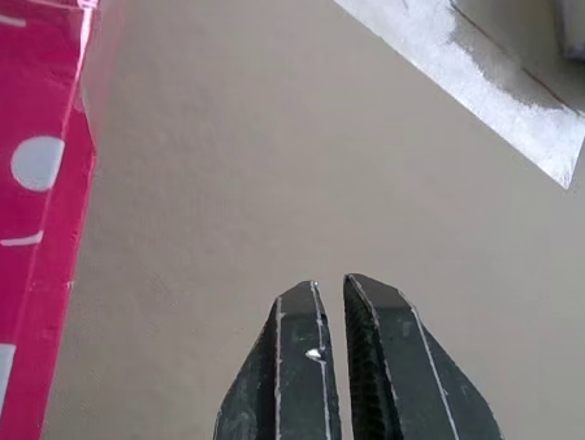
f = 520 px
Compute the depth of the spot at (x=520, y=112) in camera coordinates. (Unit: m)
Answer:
0.202 meters.
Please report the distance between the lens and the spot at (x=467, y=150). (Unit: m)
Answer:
0.187 meters.
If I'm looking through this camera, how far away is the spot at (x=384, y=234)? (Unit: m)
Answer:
0.164 meters.
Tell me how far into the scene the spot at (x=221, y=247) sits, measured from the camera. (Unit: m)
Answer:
0.143 meters.
